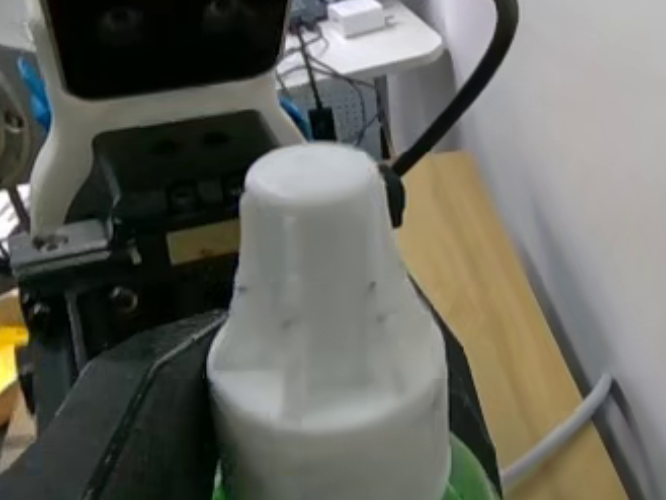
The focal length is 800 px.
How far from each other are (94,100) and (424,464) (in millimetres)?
96

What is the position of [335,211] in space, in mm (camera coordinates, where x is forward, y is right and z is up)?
(77, 0, 4)

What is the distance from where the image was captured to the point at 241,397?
0.084m

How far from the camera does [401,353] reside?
8.3 cm

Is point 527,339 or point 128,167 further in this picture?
point 527,339

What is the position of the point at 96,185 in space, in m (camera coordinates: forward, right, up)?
(0.161, -0.046, 0.013)

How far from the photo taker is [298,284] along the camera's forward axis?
0.079 meters

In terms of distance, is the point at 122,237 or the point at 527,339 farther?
the point at 527,339

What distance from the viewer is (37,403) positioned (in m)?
0.160

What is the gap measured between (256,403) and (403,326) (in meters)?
0.017

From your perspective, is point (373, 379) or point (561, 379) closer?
point (373, 379)

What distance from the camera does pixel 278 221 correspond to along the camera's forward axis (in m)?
0.078

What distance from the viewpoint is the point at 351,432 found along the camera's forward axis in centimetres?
8.1

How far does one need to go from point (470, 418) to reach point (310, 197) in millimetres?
77

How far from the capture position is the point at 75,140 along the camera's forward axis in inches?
6.27

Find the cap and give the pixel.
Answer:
[320, 351]

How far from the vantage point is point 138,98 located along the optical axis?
152mm
